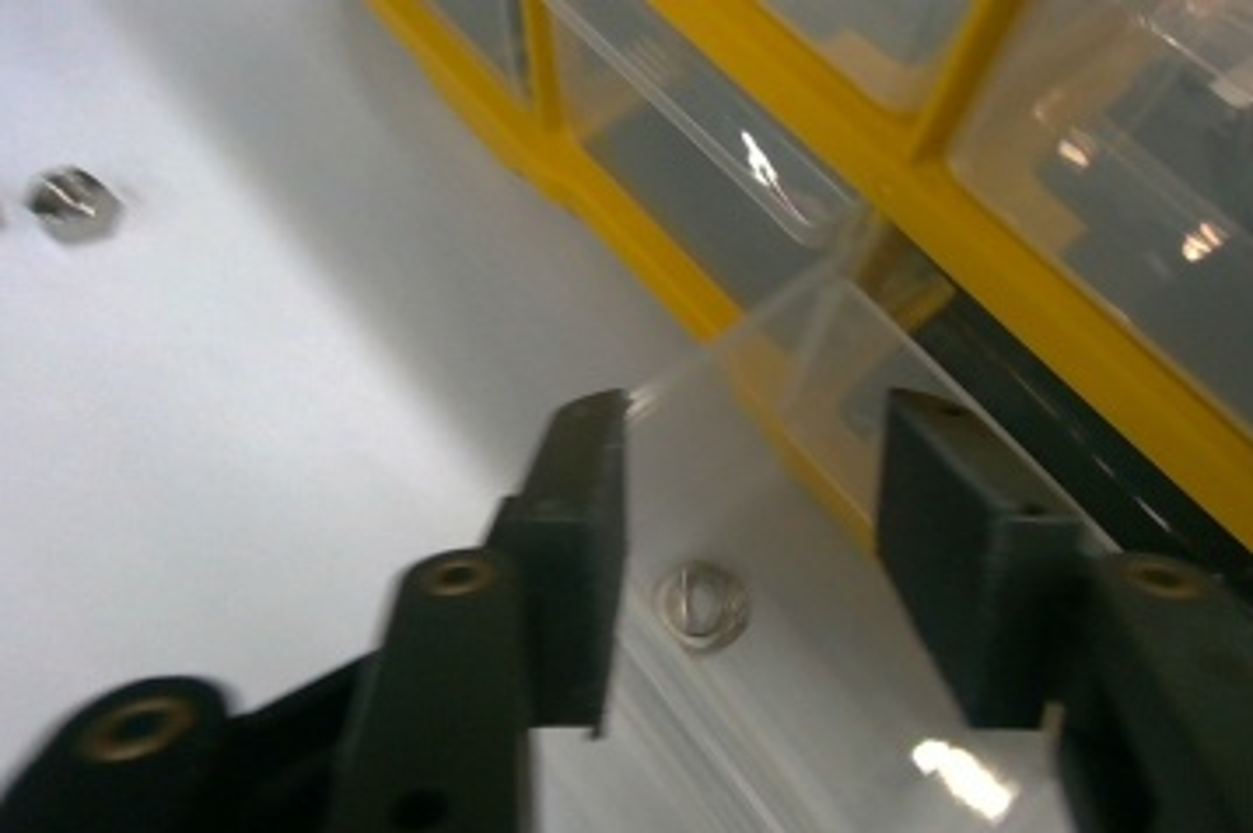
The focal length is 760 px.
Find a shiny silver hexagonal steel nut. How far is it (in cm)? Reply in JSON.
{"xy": [75, 204], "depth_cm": 24.7}
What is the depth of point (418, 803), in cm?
4.9
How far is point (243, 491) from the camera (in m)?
0.224
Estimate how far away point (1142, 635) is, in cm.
6.2
